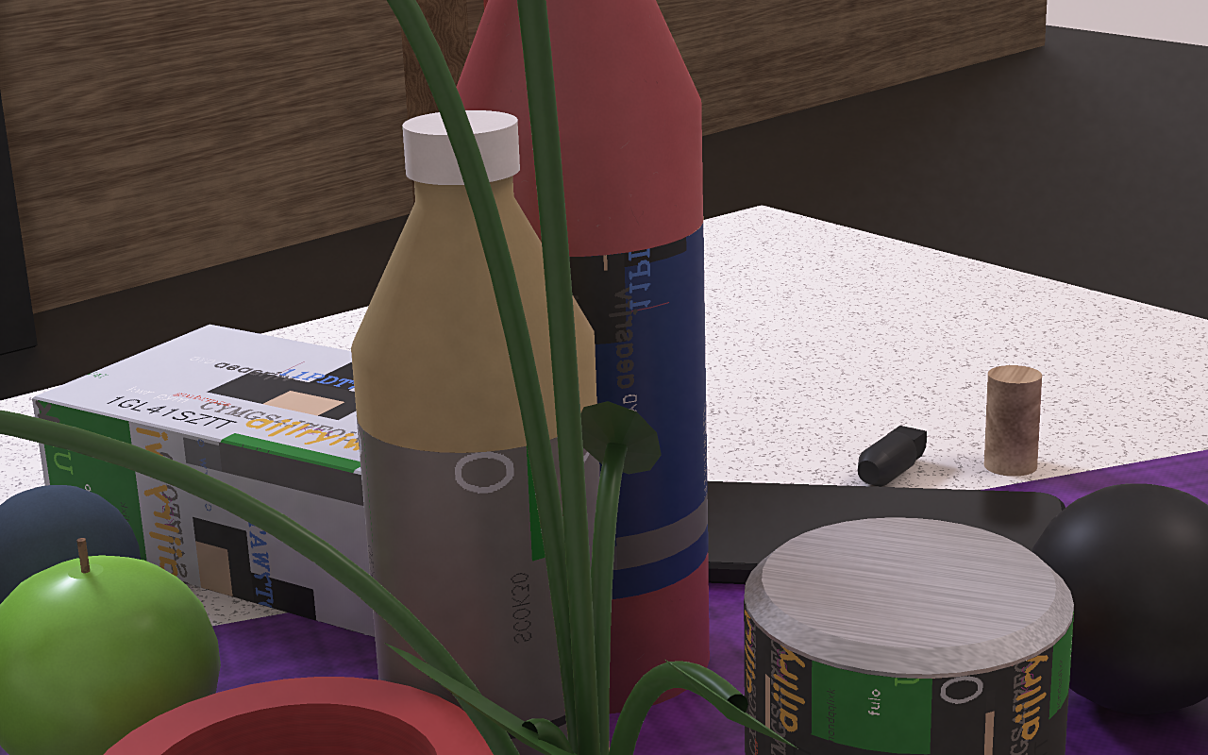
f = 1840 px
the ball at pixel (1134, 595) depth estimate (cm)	53
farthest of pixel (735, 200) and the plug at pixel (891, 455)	pixel (735, 200)
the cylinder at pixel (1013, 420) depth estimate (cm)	74
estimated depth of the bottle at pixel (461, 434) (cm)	47
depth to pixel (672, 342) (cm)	55
